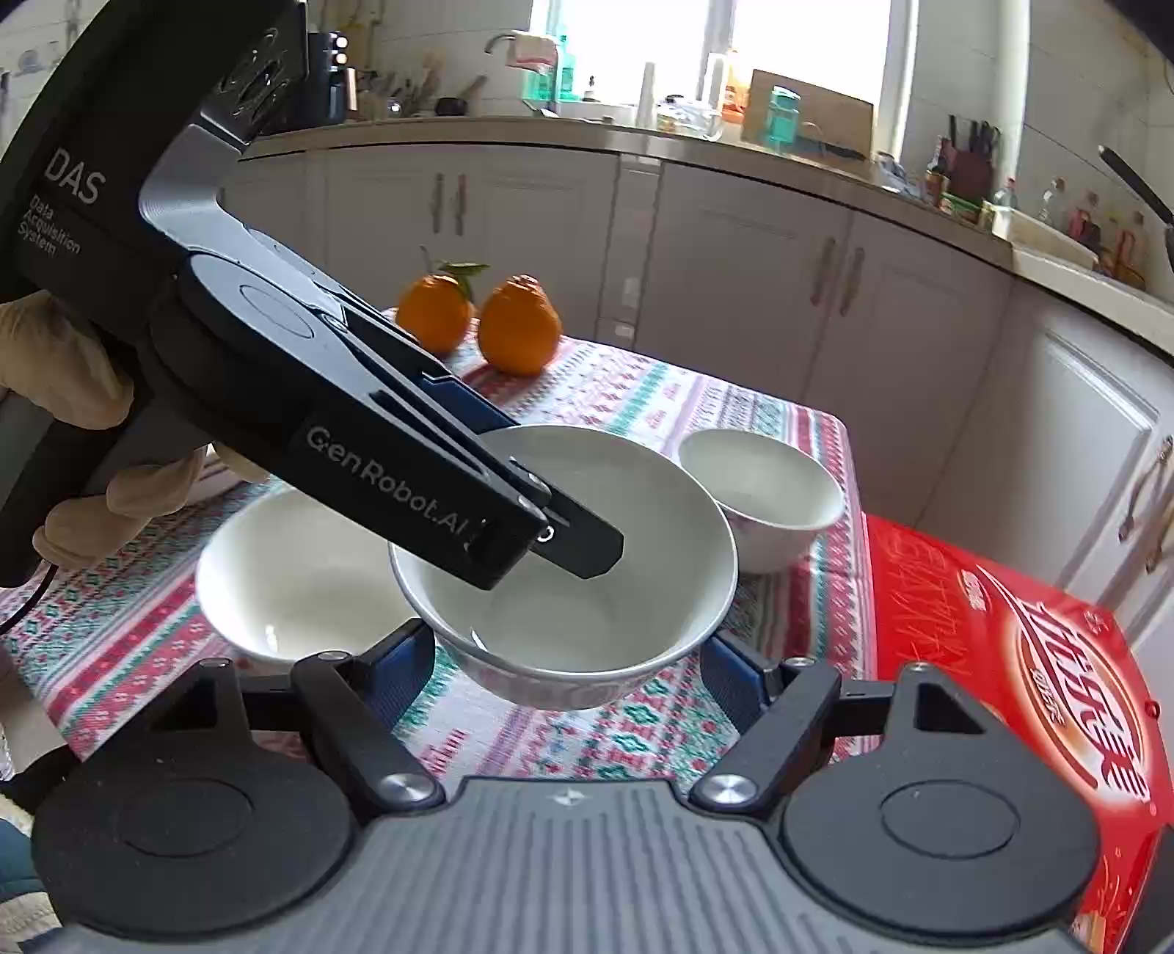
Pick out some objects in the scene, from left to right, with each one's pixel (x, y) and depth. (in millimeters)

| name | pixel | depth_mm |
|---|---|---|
| black kitchen appliance | [285, 814] | 46 |
| orange fruit | [436, 310] | 497 |
| orange fruit | [519, 331] | 475 |
| green soap bottle | [567, 59] | 1194 |
| teal plastic jar | [781, 125] | 973 |
| brown cutting board | [843, 120] | 1027 |
| knife block | [971, 175] | 916 |

